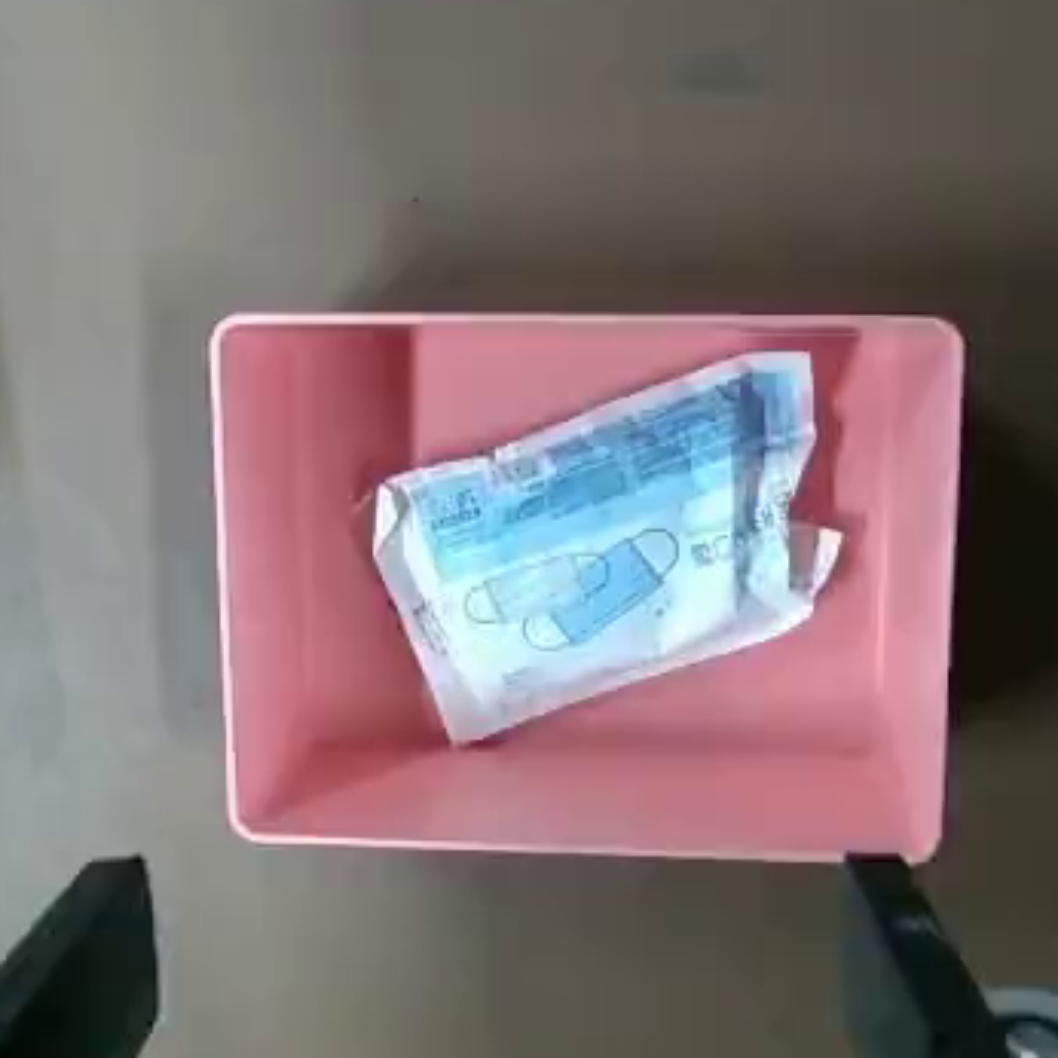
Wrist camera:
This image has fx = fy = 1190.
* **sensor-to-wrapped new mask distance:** 23 inches
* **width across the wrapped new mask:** 5 inches
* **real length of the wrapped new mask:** 8 inches
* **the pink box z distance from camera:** 21 inches
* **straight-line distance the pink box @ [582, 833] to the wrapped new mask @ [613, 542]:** 5 inches
